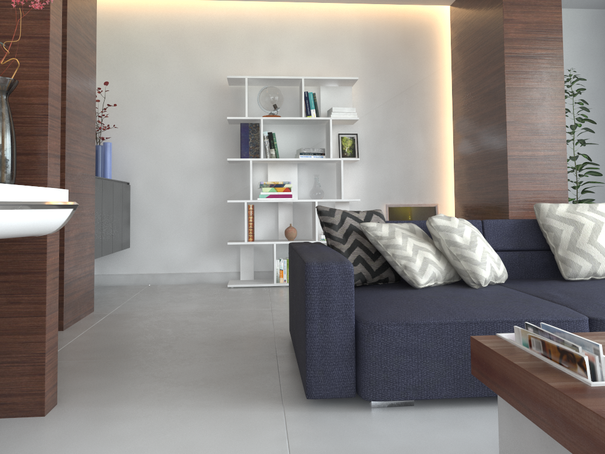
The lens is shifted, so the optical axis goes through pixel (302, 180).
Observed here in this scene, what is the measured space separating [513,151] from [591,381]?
9.87 feet

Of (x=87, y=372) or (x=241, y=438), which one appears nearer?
(x=241, y=438)

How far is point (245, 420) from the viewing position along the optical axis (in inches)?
66.7

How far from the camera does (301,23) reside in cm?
490

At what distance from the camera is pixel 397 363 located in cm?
175

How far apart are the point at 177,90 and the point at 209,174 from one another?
0.82 m

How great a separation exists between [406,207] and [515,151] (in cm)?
132

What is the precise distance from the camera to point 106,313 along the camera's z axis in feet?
11.2

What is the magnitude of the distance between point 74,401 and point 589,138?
485cm

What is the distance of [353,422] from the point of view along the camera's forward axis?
1.67m

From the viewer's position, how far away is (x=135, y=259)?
4.66 metres

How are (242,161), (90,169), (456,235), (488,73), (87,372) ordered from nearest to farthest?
(87,372) < (456,235) < (90,169) < (488,73) < (242,161)

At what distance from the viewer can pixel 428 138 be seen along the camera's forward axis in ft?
16.2

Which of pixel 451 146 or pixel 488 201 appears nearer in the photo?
pixel 488 201

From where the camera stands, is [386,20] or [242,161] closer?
[242,161]

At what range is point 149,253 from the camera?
15.3ft

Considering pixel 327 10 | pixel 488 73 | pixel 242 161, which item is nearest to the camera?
pixel 488 73

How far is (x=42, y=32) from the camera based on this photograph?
180 centimetres

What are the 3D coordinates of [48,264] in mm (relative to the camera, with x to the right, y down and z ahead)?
(-865, 287, 1778)

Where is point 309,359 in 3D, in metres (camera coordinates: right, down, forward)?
(0.03, 0.61, 1.78)

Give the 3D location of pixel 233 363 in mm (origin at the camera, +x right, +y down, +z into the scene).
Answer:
(-306, 808, 2300)

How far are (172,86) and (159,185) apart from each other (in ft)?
3.00

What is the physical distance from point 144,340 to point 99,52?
3009 mm
